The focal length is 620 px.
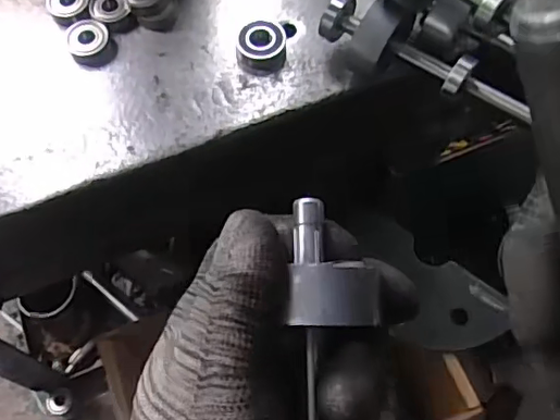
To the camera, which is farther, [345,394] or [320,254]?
[320,254]

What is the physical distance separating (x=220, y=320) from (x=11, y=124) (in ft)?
0.92

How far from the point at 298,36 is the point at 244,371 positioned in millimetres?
297

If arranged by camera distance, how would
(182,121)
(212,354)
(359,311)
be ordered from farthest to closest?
(182,121) → (359,311) → (212,354)

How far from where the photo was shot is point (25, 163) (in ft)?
1.30

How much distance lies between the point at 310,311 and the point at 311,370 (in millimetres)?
28

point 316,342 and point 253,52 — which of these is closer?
point 316,342

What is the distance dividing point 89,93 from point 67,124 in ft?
0.09

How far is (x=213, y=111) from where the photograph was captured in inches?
16.06

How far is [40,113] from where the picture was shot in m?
0.41

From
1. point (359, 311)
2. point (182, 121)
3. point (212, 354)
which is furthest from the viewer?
point (182, 121)

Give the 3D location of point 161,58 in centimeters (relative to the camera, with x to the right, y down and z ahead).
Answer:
(-8.3, -10.6, 42.7)

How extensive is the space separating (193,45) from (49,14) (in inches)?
4.30

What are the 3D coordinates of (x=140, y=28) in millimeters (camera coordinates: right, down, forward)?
(-100, -131, 439)

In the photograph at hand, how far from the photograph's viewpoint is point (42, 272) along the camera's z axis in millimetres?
465

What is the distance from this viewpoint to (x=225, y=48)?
0.43 meters

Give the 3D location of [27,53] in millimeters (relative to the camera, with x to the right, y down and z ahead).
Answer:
(-180, -111, 429)

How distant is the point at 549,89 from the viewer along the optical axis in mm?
134

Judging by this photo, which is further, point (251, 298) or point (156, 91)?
point (156, 91)

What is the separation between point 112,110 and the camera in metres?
0.41

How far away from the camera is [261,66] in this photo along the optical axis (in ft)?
1.40

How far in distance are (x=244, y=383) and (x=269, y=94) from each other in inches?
10.18

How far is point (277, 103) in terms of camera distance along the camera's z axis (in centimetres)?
41.5
